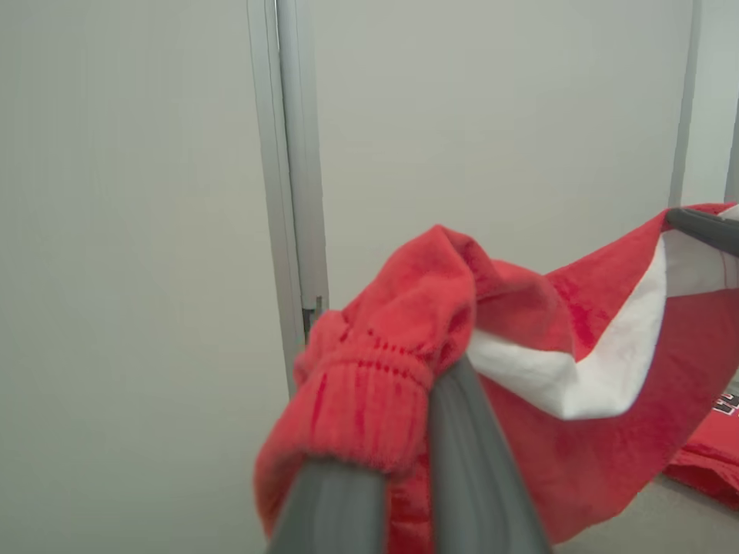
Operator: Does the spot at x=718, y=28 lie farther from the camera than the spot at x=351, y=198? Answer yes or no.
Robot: Yes
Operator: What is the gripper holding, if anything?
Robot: Red and white fabric
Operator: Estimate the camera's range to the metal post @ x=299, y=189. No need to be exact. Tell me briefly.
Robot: 467 mm from the camera.
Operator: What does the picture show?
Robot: A gripper holds a red and white garment in front of pale panels, with another dark tool tip pinching it at the right and more red fabric lying behind.
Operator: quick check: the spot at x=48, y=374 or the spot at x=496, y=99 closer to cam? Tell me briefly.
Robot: I'd say the spot at x=48, y=374.
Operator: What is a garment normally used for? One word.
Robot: Wearing
